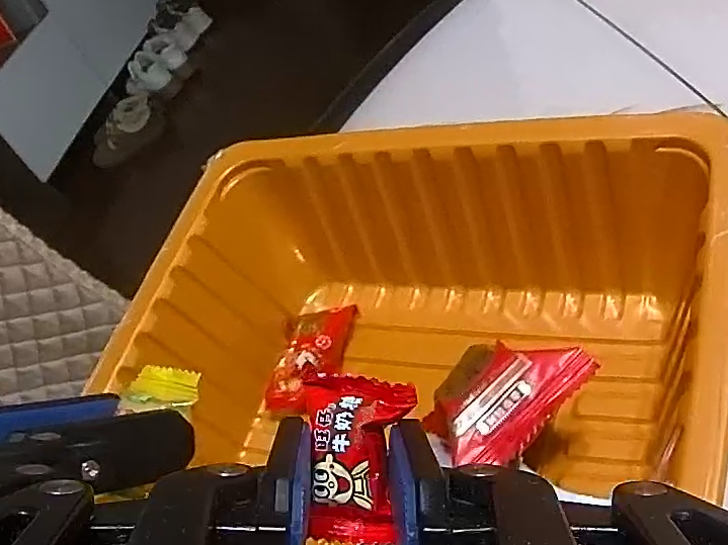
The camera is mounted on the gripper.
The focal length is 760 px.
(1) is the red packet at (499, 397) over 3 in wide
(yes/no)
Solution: No.
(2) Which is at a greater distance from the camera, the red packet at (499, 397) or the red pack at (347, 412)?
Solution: The red packet.
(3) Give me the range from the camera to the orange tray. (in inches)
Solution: Approx. 10.2 in.
